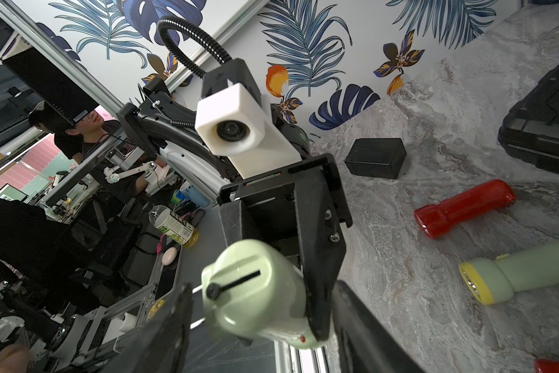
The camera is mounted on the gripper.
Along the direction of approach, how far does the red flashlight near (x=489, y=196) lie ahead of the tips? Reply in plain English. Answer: The remaining forward travel before the fingers are even with the red flashlight near (x=489, y=196) is 21.7 cm.
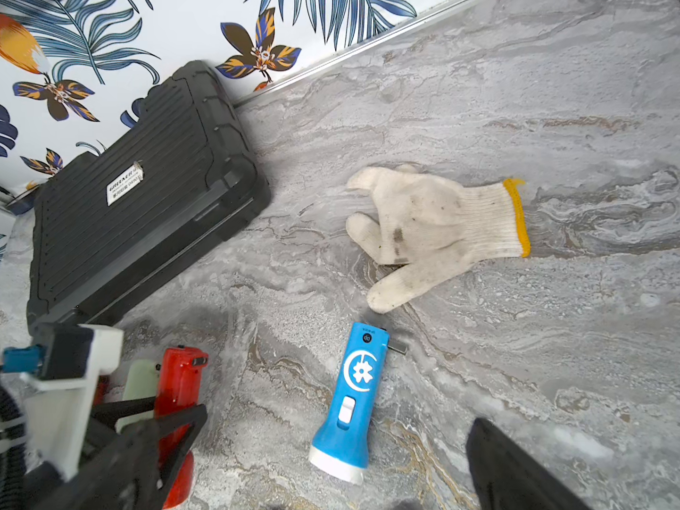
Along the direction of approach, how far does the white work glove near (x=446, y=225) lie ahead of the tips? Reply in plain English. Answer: The remaining forward travel before the fingers are even with the white work glove near (x=446, y=225) is 23.1 cm.
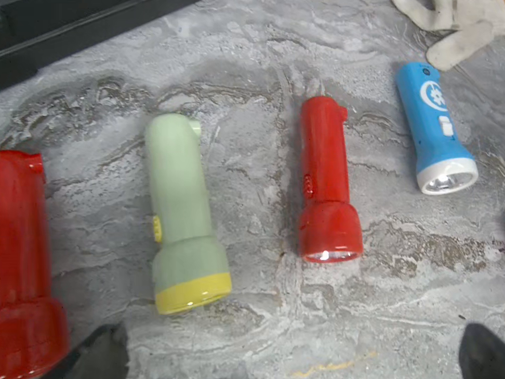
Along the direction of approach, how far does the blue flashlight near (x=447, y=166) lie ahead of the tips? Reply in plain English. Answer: The remaining forward travel before the fingers are even with the blue flashlight near (x=447, y=166) is 18.0 cm.
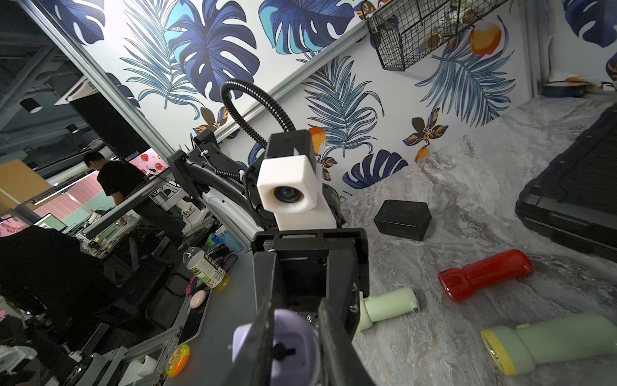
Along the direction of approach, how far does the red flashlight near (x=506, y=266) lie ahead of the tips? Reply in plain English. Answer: The remaining forward travel before the fingers are even with the red flashlight near (x=506, y=266) is 18.3 cm.
